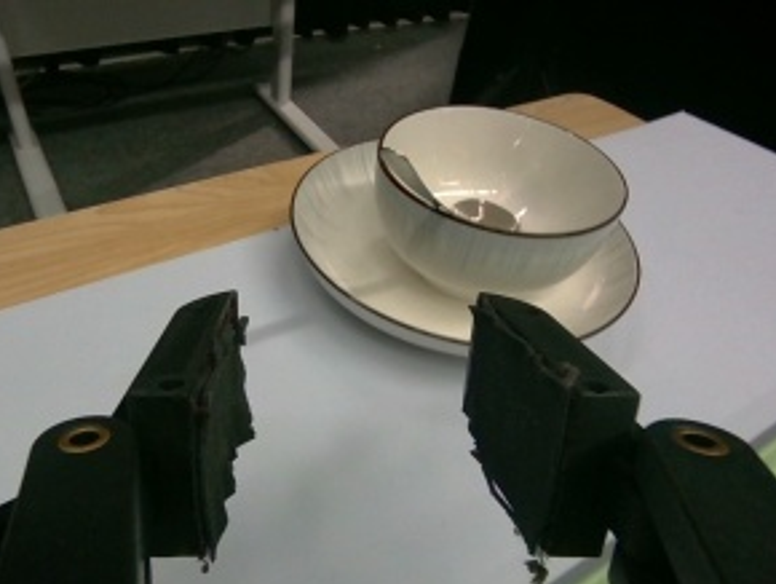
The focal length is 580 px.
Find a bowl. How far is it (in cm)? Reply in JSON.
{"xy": [501, 191], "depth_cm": 31.4}
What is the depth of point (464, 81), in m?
1.551
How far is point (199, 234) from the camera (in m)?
0.367
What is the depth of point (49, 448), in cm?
6.8
